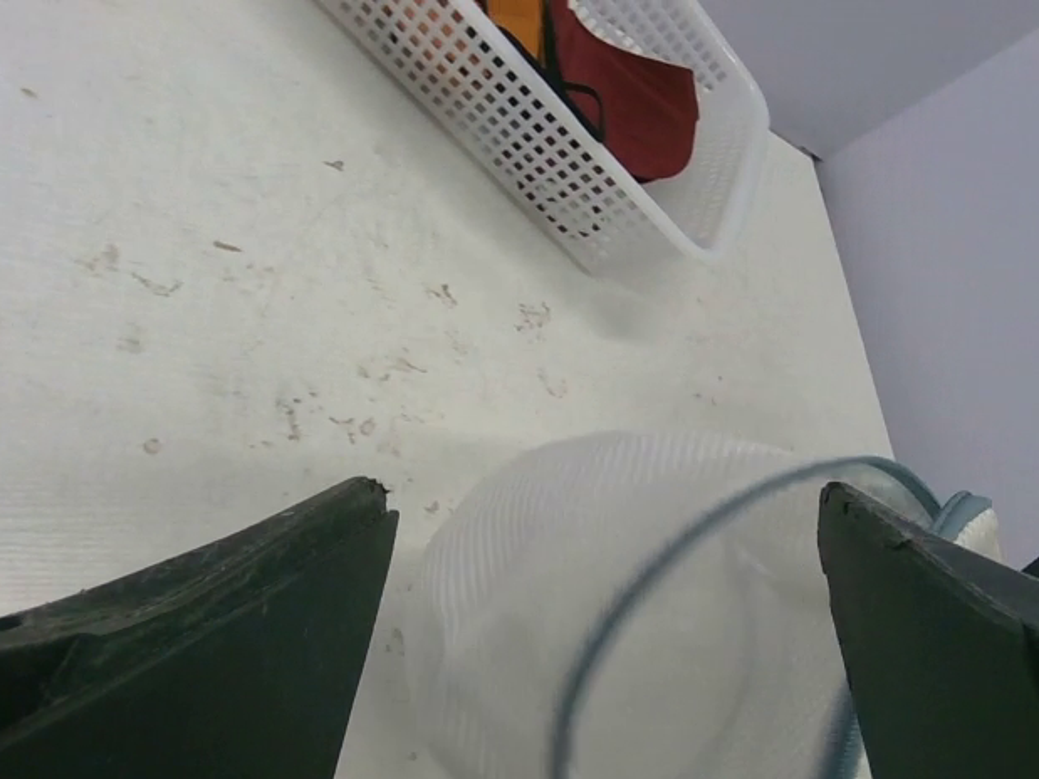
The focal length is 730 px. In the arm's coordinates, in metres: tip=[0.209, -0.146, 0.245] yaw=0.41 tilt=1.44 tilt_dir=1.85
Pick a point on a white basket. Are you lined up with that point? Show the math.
White basket: at (621, 222)
Going straight down, the gripper lands at: (210, 644)
Offset right in the image ≈ 0.154 m
Offset up in the image ≈ 0.279 m
Image right, in the arm's axes = (cos(yaw), sin(yaw)) = (cos(0.41), sin(0.41)) = (0.917, 0.399)
Image up, in the arm's axes = (-sin(yaw), cos(yaw)) = (-0.399, 0.917)
Move = offset right * image right + offset up * image up = 0.154 * (0.917, 0.399) + 0.279 * (-0.399, 0.917) = (0.030, 0.317) m
New position = tip + move = (0.209, -0.146) + (0.030, 0.317) = (0.239, 0.171) m
Distance to move = sqrt(0.030^2 + 0.317^2) = 0.318 m
Lined up (within 0.02 m)? 0.318 >= 0.02, so no
